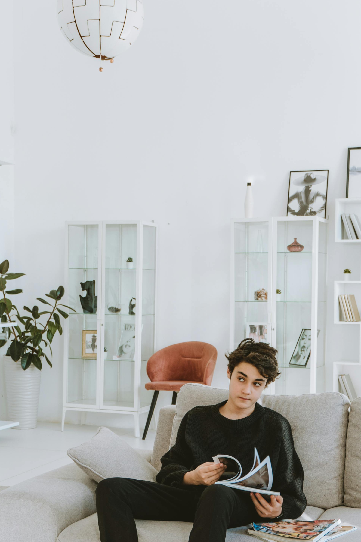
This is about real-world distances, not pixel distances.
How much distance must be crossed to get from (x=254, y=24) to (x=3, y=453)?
3807mm

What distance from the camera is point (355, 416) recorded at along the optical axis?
3.03m

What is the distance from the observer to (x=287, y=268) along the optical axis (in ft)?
19.1

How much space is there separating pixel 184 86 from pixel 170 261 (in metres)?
1.43

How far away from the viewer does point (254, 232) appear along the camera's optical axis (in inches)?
234

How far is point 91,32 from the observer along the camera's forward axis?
3576mm

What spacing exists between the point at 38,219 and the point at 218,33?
2209 mm

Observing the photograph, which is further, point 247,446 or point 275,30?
point 275,30

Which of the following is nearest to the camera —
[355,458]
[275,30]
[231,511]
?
[231,511]

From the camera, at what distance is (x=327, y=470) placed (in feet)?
9.83

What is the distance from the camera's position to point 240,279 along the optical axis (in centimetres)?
597

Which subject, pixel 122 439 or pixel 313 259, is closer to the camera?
pixel 122 439

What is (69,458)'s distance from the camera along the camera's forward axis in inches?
198

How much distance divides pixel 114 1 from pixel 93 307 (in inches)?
127

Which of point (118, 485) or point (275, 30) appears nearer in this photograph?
point (118, 485)

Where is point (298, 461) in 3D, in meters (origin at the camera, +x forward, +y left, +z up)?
(2.76, -0.42, -0.68)

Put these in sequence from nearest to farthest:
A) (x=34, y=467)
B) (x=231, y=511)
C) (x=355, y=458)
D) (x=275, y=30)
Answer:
(x=231, y=511)
(x=355, y=458)
(x=34, y=467)
(x=275, y=30)

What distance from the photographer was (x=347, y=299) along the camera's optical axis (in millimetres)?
5765

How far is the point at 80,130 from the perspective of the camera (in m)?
6.76

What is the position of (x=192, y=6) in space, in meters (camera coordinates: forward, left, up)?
(6.43, -0.10, 2.16)

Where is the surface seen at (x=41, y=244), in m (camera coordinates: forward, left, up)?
(6.89, 1.22, 0.23)

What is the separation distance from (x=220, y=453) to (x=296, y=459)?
0.27 metres

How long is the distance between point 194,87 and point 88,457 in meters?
4.18
